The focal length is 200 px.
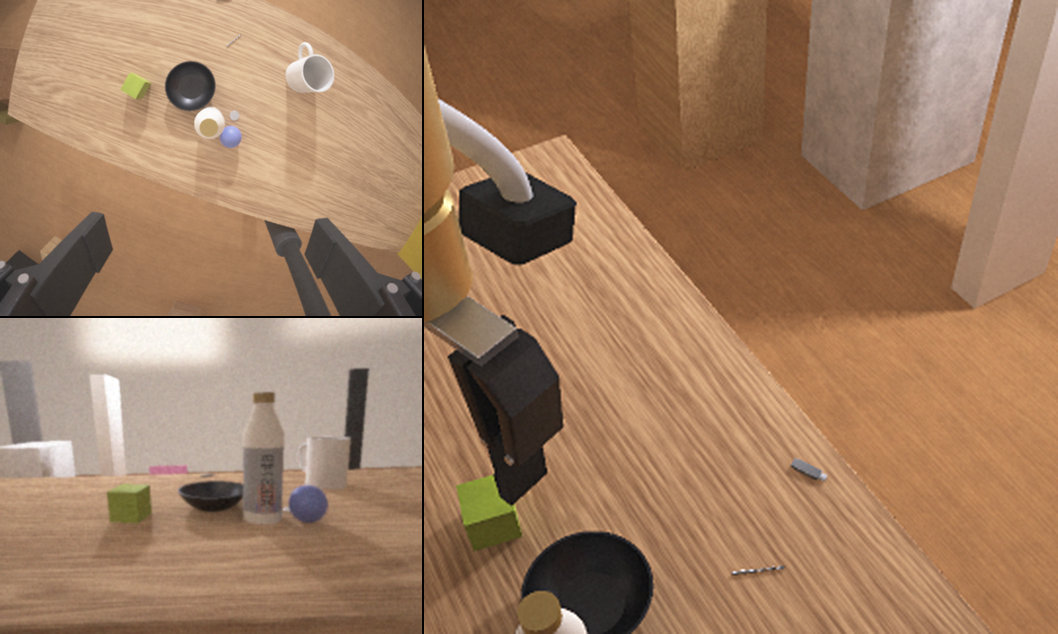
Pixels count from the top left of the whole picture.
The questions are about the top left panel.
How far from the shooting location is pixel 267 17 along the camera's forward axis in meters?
0.42

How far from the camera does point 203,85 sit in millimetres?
469

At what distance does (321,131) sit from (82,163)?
62.25 inches

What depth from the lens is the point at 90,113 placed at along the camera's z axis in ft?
1.62

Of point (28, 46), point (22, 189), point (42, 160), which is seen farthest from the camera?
point (22, 189)

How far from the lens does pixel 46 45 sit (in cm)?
42.9

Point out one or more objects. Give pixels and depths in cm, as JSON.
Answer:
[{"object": "coin", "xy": [234, 115], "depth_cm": 49.0}, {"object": "bowl", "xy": [190, 85], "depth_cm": 46.9}, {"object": "mug", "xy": [312, 71], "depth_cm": 45.0}, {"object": "bottle", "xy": [209, 123], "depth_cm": 32.2}, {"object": "cube", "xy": [135, 86], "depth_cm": 43.0}, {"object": "ball", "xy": [230, 137], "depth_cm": 45.4}]

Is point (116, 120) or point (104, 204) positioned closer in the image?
point (116, 120)

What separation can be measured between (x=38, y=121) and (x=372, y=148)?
108.0cm

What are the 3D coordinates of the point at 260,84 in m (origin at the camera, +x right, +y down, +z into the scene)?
(0.120, -0.180, 0.469)

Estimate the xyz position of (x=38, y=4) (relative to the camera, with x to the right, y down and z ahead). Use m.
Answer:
(-0.598, -0.532, 0.380)

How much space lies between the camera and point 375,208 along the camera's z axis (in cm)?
56.7

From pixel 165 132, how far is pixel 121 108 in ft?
0.45

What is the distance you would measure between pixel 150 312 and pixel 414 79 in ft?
12.35

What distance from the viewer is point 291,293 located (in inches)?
69.34

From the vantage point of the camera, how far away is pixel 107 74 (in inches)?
18.25

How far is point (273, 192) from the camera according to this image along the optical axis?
54.7 cm

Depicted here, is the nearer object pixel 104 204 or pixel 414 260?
pixel 414 260
